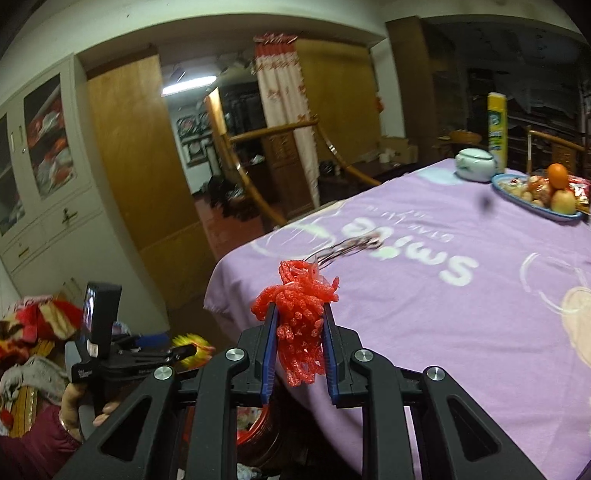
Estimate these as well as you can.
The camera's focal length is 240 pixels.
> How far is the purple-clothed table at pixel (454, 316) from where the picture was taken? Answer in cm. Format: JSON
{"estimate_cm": 21.3}
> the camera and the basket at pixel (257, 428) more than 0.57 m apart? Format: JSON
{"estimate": false}
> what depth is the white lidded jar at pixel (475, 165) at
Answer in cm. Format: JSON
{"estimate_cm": 52.4}
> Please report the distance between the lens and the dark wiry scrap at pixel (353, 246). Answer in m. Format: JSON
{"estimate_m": 0.372}
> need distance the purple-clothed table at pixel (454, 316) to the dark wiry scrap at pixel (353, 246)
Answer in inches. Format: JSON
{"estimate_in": 7.6}
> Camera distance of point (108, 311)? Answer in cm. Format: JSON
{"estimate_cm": 17.8}
